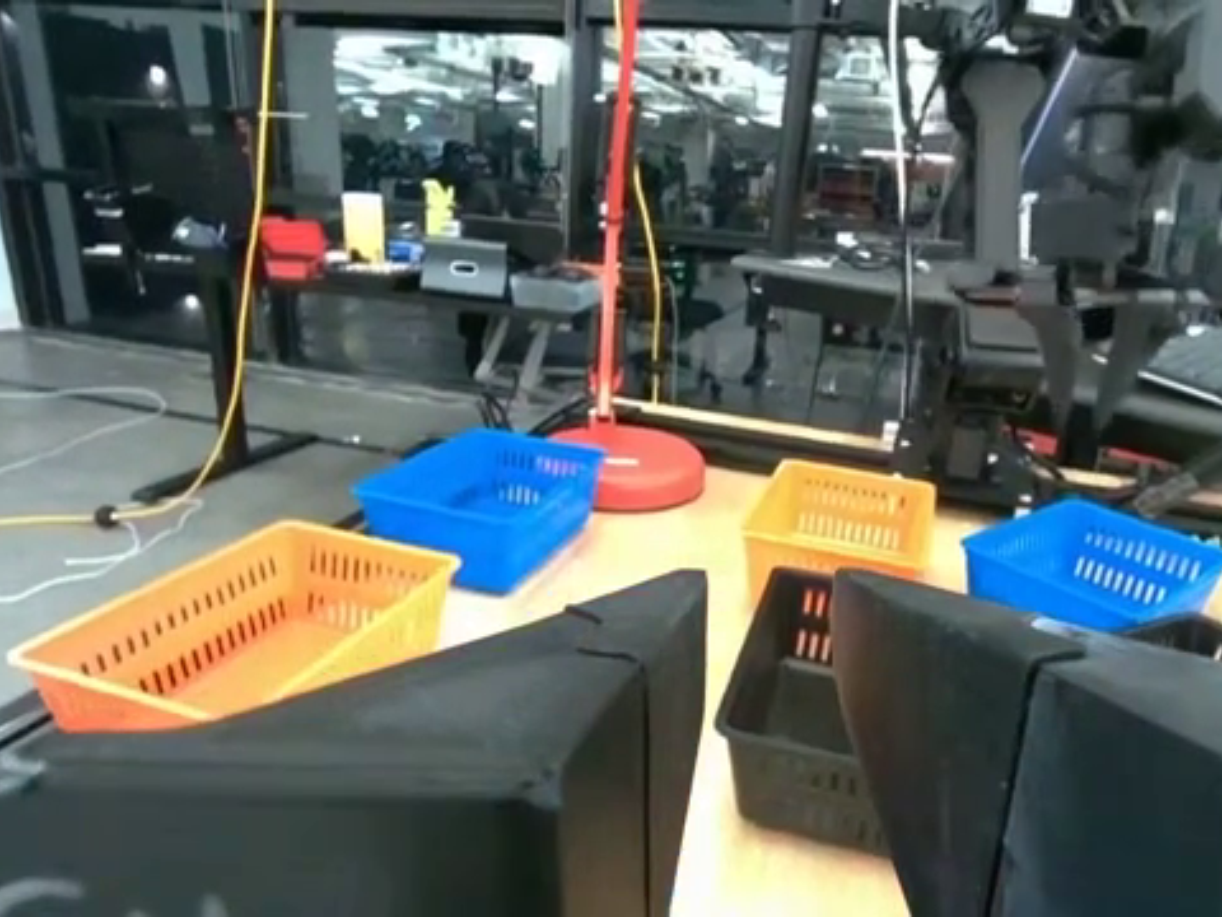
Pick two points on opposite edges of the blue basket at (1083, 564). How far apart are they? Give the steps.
Real size ≈ 15.5 cm
Opposite edges: (975, 535), (1207, 595)
Size in pixels = √((1207 - 975)² + (595 - 535)²) = 240 px
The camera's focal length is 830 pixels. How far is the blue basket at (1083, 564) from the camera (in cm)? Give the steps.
Depth = focal length × real size / size in pixels = 830 × 15.5 / 240 = 53.6 cm
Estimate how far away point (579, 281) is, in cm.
193.6
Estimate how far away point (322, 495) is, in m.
2.393
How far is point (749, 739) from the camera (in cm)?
32.7
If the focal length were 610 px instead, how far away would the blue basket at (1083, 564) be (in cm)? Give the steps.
Depth = focal length × real size / size in pixels = 610 × 15.5 / 240 = 39.4 cm
